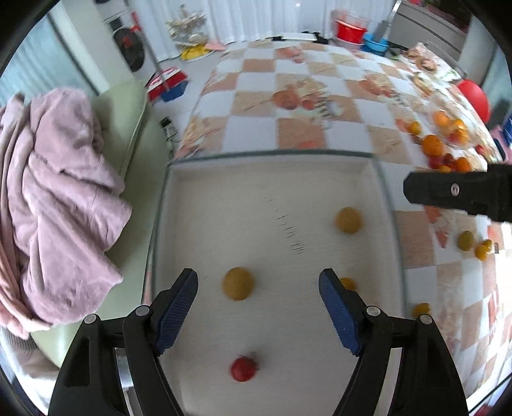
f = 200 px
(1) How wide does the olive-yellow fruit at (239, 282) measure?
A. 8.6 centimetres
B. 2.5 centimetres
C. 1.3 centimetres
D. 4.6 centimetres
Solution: B
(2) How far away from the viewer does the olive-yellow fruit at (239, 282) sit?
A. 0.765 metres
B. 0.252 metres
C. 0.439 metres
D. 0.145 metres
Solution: D
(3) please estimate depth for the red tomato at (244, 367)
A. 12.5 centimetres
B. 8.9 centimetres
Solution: A
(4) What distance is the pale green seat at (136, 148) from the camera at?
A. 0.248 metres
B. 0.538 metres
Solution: B
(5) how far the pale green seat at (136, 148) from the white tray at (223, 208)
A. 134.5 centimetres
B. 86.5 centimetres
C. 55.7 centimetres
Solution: C
